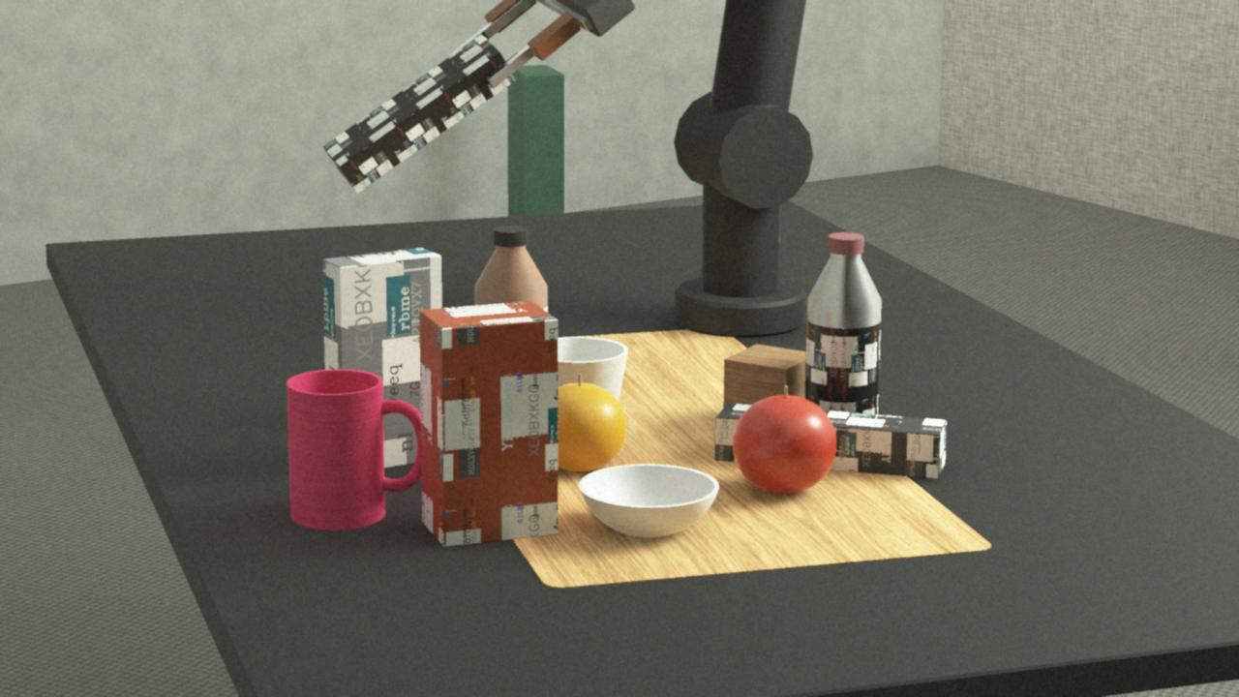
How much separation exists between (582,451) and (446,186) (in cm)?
411.0

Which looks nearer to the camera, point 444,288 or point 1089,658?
point 1089,658

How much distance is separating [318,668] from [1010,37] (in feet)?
17.20

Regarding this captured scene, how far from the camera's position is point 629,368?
2.43 meters

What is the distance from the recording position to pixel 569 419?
207.9 cm

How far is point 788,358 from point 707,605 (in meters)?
0.46

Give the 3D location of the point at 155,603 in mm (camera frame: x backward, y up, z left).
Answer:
(-3683, -369, 671)

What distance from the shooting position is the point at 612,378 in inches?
86.02

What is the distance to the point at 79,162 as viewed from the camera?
561.0 cm

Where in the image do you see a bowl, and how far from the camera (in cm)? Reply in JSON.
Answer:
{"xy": [649, 498], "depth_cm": 201.3}

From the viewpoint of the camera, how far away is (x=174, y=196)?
5755mm

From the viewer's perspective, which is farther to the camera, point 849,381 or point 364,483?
point 849,381

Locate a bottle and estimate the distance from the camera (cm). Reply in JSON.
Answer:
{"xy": [843, 332], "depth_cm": 215.3}

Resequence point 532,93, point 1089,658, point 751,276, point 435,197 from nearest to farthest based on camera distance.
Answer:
point 1089,658 < point 751,276 < point 532,93 < point 435,197

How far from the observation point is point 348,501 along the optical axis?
77.49 inches

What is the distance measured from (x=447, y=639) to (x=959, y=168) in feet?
17.48

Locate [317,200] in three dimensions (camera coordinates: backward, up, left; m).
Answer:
(-5.959, 0.345, 0.708)

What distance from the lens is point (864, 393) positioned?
2172 mm

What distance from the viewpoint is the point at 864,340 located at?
2.16m
